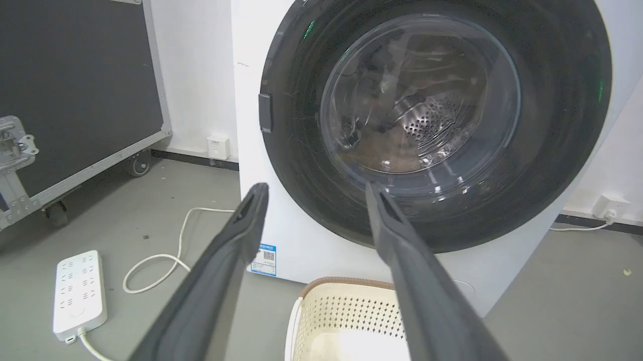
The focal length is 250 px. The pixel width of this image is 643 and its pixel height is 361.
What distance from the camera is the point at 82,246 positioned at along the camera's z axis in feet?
2.31

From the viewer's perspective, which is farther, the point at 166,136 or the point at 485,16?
the point at 166,136

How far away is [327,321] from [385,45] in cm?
55.9

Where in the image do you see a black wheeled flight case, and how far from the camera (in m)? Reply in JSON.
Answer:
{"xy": [75, 91], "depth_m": 0.685}

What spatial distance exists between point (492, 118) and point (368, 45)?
0.767 ft

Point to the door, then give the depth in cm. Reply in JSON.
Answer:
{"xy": [552, 125], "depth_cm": 32.6}

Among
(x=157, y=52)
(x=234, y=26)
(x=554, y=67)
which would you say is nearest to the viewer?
(x=554, y=67)

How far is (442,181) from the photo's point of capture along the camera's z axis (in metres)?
0.46

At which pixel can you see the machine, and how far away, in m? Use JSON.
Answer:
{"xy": [301, 255], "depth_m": 0.582}

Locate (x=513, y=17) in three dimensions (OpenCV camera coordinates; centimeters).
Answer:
(24.1, -19.7, 29.1)

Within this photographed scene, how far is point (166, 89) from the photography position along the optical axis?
1.05 metres

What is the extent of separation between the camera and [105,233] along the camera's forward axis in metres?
0.76

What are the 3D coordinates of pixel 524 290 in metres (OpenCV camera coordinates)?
(0.605, 0.341, 0.700)

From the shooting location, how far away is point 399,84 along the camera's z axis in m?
0.41

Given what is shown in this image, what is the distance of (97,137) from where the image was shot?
30.82 inches

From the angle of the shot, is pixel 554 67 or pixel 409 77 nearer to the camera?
pixel 554 67

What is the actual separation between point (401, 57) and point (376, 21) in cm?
6.8

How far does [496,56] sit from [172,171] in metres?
1.24

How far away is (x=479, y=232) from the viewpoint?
1.339 ft

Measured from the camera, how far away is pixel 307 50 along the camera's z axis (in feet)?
1.17
